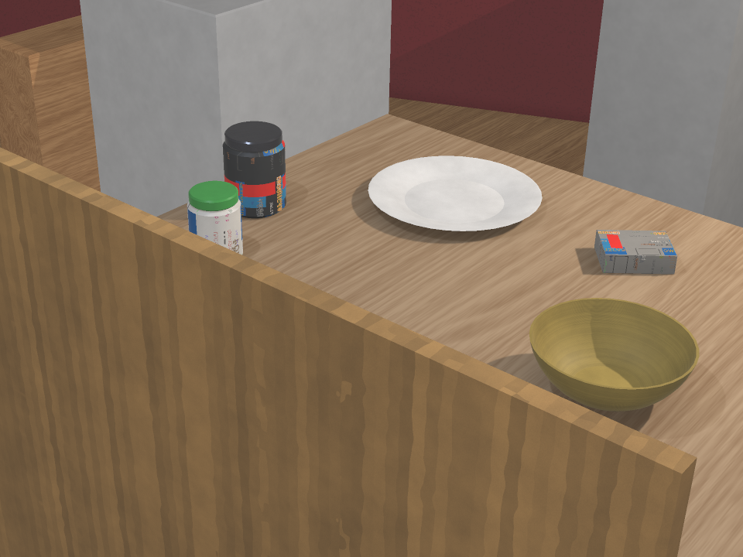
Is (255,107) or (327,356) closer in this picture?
(327,356)

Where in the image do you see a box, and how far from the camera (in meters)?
(635, 251), 1.513 meters

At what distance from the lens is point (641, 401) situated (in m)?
1.202

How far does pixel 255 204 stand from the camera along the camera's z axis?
63.87 inches

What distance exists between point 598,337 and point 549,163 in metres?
2.415

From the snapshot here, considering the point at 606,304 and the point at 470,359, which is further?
the point at 606,304

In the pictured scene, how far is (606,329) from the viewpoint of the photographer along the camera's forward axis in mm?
1340

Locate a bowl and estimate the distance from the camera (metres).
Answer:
(612, 352), 1.333 metres

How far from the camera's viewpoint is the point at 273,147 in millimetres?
1597

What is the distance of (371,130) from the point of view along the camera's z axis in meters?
1.928

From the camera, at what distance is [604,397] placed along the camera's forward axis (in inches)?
47.11

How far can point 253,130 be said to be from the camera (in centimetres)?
161.7

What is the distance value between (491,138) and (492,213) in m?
2.246

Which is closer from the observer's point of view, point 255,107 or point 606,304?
point 606,304

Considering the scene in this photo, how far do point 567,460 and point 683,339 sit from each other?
1.953 feet

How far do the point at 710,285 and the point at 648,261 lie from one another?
3.33 inches

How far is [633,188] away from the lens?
2.839 meters

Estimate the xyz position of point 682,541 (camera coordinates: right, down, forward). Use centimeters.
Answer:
(29.1, 24.7, 107.8)

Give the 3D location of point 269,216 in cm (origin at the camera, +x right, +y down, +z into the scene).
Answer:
(-14.5, -8.9, 164.5)
